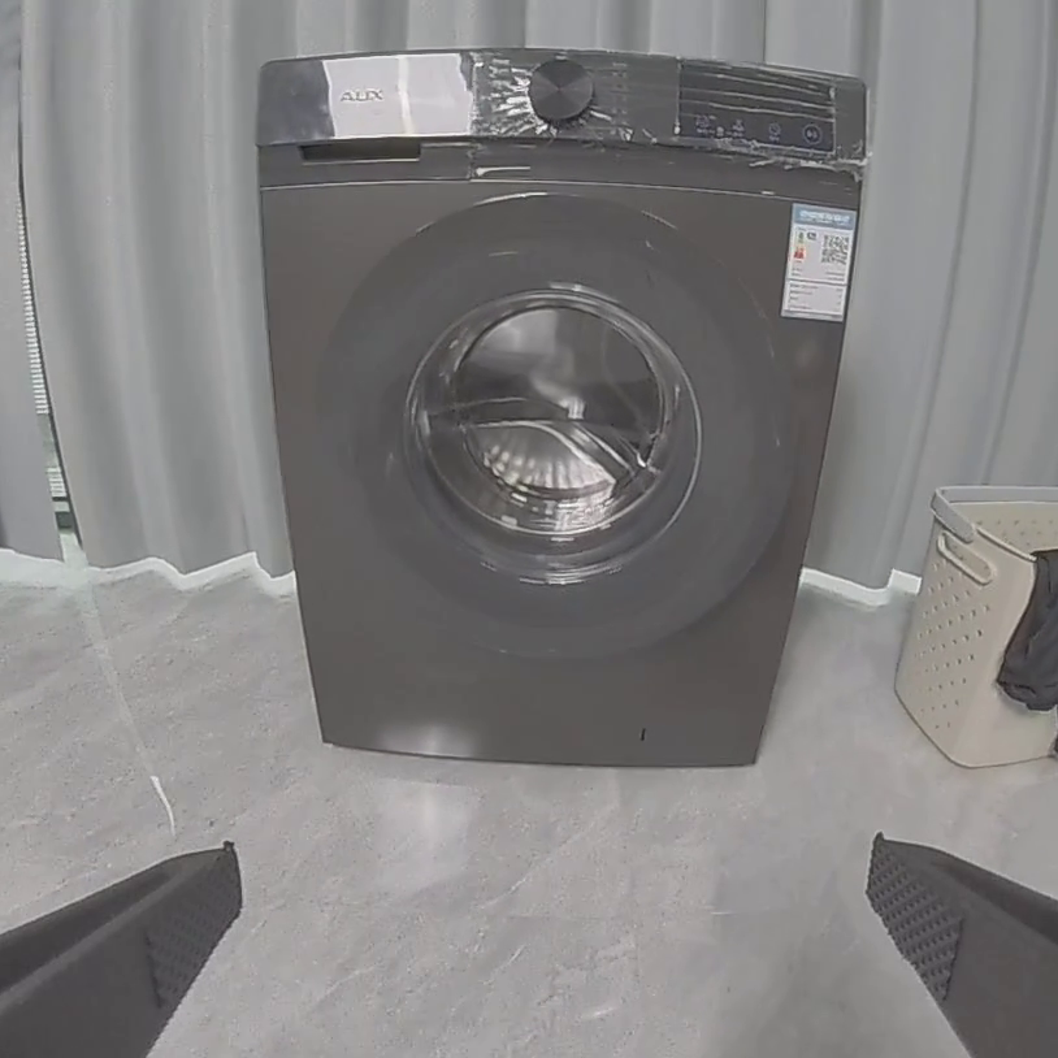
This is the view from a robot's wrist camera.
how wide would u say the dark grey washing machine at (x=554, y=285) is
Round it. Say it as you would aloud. fifty-eight centimetres
